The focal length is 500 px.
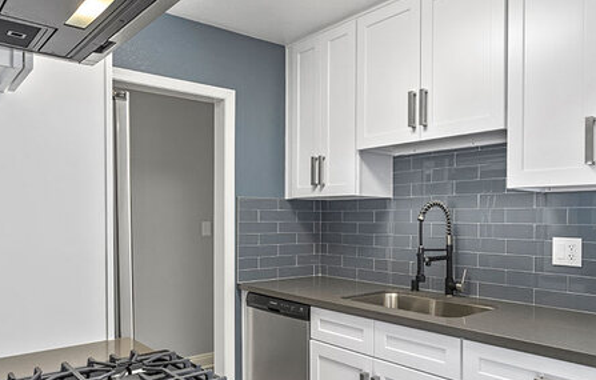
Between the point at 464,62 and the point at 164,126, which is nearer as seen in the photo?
the point at 464,62

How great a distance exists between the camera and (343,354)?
231 cm

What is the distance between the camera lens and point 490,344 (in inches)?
66.7

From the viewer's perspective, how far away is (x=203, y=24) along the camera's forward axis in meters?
2.96

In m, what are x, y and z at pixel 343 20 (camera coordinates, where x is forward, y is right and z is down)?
(2.88, 0.26, -0.94)

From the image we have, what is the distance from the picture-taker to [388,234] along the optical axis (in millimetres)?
2934

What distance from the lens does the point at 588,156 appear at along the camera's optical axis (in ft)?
5.75

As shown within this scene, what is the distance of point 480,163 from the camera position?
8.07ft

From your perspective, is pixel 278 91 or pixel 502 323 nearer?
pixel 502 323

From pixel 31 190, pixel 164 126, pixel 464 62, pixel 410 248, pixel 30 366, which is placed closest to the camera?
pixel 30 366

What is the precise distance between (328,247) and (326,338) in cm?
99

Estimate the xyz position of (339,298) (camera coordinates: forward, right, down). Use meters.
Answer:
(2.49, 0.21, 0.54)

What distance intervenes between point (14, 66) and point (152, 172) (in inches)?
119

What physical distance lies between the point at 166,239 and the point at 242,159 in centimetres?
156

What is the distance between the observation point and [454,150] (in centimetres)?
258

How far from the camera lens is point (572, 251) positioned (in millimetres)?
2072

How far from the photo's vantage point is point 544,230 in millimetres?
2189

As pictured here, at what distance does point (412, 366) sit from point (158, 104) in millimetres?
3182

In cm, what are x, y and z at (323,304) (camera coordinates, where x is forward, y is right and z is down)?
(240, 12, 56)

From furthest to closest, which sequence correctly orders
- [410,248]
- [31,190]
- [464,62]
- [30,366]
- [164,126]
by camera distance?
[164,126] > [410,248] > [464,62] > [31,190] > [30,366]

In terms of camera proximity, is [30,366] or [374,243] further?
[374,243]

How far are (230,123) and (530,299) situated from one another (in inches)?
74.4

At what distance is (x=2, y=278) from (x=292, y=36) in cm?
216
